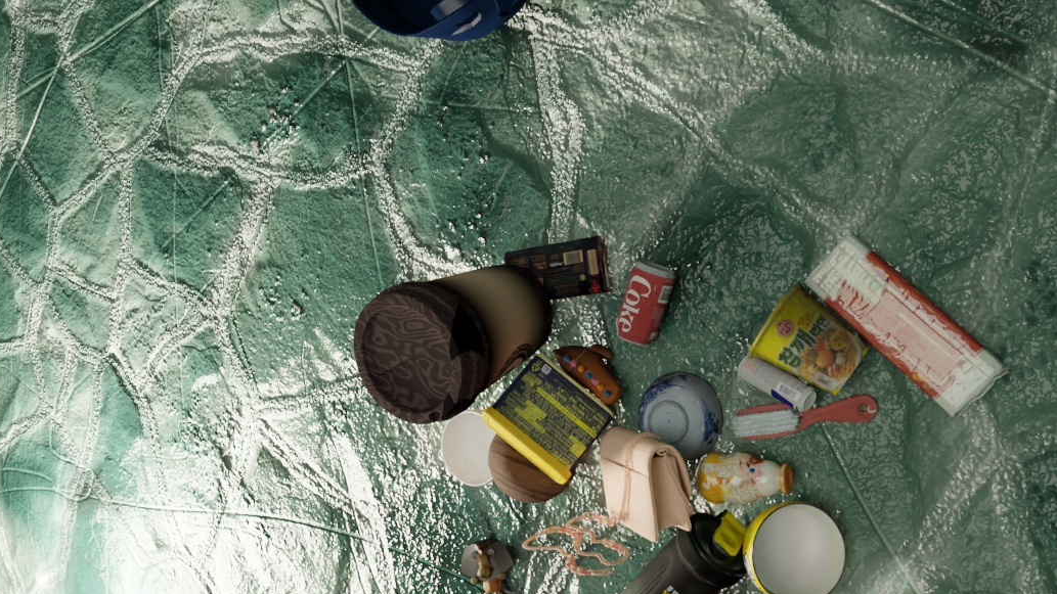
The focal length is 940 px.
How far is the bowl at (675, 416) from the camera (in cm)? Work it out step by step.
Edge pixels: (686, 372), (686, 460)
True size across the view: about 10.9 cm
Apparent size = 460 - 372 = 88 px
Depth = focal length * true size / apparent size = 940 * 10.9 / 88 = 116.4 cm
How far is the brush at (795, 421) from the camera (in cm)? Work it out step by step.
Edge pixels: (731, 425), (877, 410)
True size across the view: about 17.1 cm
Apparent size = sqrt((877 - 731)^2 + (425 - 410)^2) = 147 px
Depth = focal length * true size / apparent size = 940 * 17.1 / 147 = 109.3 cm
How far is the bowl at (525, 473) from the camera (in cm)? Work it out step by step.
Edge pixels: (490, 443), (560, 493)
True size across the view: about 11.3 cm
Apparent size = sqrt((560 - 490)^2 + (493 - 443)^2) = 86 px
Depth = focal length * true size / apparent size = 940 * 11.3 / 86 = 123.5 cm
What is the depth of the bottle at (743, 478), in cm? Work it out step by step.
Edge pixels: (695, 478), (792, 478)
True size across the view: about 11.6 cm
Apparent size = 792 - 695 = 97 px
Depth = focal length * true size / apparent size = 940 * 11.6 / 97 = 112.4 cm
